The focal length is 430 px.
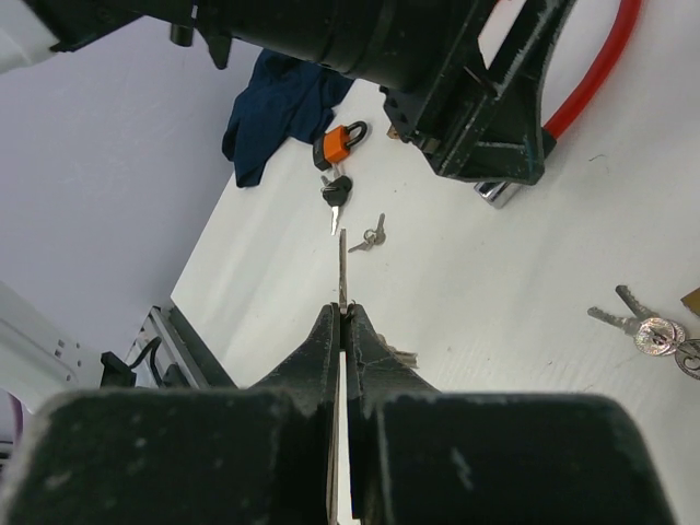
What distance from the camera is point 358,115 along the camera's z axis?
51.2 cm

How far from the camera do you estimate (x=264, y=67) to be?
0.670 m

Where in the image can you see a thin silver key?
(342, 268)

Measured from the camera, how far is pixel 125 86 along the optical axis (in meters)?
0.670

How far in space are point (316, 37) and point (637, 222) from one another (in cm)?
20.2

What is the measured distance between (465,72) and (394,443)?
22.0 centimetres

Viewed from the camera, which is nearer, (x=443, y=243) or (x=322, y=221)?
(x=443, y=243)

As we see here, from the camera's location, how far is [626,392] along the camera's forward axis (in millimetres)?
214

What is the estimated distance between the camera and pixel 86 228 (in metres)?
0.692

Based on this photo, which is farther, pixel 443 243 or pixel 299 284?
pixel 299 284

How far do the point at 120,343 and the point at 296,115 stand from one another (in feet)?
1.716

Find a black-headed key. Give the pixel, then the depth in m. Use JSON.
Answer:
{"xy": [336, 195], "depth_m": 0.459}

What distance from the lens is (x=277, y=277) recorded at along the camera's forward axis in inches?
19.88

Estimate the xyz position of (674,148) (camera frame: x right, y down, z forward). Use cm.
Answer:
(18.6, -6.6, 24.2)

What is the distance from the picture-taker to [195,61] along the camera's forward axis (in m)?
0.715

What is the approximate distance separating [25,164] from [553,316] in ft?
2.402

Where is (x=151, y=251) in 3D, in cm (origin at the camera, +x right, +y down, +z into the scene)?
(-35.3, -2.3, 75.7)

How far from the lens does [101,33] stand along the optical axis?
173 millimetres

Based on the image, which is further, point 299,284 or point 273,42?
point 299,284

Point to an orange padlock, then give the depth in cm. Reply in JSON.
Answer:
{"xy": [341, 140], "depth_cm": 48.6}
